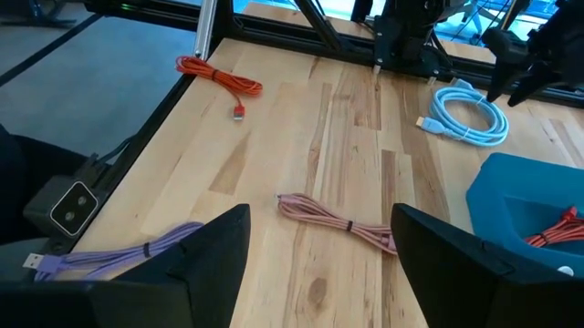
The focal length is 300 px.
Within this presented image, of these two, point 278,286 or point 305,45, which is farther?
point 305,45

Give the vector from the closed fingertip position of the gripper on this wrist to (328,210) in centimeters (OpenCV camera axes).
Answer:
(2.5, 3.5, 23.7)

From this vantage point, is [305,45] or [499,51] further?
[305,45]

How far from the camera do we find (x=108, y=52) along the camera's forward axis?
6.287 ft

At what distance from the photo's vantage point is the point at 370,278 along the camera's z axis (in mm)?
308

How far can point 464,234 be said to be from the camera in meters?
0.08

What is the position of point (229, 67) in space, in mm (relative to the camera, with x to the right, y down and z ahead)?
(-120, -171, 521)

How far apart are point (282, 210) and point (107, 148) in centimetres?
140.3

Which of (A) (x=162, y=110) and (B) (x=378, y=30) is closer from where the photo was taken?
(A) (x=162, y=110)

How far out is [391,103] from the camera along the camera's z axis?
507 mm

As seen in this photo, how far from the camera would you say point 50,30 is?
2.00m

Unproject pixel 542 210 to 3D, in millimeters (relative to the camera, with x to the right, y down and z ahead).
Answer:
(322, 60, 385)

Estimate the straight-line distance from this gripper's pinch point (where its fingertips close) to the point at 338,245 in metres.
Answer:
0.23

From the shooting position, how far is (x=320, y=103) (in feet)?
1.59

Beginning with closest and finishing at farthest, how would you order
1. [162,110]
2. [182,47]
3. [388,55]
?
[162,110], [388,55], [182,47]

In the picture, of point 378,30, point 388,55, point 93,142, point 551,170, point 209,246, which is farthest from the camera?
point 93,142

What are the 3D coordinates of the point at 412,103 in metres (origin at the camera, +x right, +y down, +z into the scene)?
(0.201, -0.107, 0.514)

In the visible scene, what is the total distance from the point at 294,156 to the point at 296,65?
0.737ft

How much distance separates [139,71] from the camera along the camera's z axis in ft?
5.97

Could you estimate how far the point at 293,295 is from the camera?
0.946ft

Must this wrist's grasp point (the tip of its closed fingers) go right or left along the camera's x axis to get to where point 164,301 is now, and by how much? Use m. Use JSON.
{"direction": "left", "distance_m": 0.033}

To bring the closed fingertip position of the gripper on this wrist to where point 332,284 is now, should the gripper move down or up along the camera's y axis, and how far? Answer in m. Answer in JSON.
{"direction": "down", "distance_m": 0.103}

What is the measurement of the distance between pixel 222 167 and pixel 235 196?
0.05m

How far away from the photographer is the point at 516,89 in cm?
46.1

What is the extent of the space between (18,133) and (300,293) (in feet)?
5.81

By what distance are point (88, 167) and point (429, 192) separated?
0.41 meters

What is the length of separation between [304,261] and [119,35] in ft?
7.82
